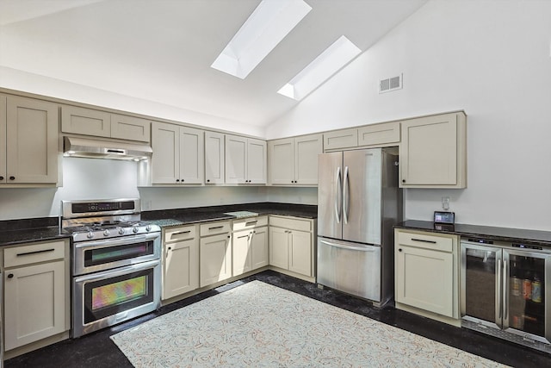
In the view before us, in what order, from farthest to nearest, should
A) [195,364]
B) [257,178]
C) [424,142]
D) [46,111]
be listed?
[257,178] → [424,142] → [46,111] → [195,364]

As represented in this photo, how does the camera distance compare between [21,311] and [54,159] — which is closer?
[21,311]

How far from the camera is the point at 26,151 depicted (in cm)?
253

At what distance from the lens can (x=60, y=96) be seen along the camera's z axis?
2967 millimetres

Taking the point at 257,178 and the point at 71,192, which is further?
the point at 257,178

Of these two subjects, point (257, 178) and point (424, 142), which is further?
point (257, 178)

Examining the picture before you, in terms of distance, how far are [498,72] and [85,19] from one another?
4.28 metres

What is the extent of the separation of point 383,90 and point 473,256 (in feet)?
7.94

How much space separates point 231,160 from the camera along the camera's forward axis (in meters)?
4.29

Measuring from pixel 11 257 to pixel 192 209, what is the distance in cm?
220

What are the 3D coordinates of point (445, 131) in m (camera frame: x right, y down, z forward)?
(1.90, -0.59, 3.00)

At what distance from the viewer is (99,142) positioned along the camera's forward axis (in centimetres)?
292

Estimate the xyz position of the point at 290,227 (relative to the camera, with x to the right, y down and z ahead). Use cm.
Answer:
(23, 68, 419)

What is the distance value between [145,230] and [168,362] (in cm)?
137

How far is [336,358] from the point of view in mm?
2273

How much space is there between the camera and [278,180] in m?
4.71

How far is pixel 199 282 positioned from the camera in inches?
139

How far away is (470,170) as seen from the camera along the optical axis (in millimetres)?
3180

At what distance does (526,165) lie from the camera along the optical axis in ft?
9.39

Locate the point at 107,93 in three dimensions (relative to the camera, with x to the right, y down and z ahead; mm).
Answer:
(-2080, -1117, 3320)

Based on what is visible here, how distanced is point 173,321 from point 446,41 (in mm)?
4596

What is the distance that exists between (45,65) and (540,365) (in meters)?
5.30

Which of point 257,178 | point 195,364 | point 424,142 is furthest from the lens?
point 257,178
